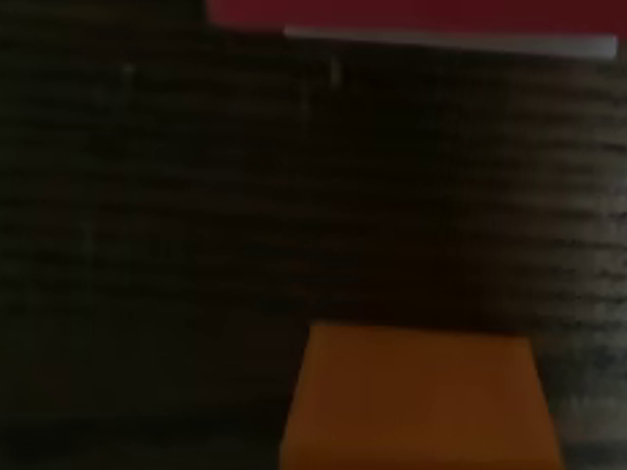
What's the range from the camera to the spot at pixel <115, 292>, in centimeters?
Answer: 10.4 centimeters.
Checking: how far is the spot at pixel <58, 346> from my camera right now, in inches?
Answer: 4.2 inches.
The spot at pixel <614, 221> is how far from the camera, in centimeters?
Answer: 9.6 centimeters.
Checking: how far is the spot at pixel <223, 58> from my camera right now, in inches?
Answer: 3.7 inches.
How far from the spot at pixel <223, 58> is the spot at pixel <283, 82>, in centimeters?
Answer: 0.7 centimeters.
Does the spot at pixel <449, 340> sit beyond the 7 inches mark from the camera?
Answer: No.
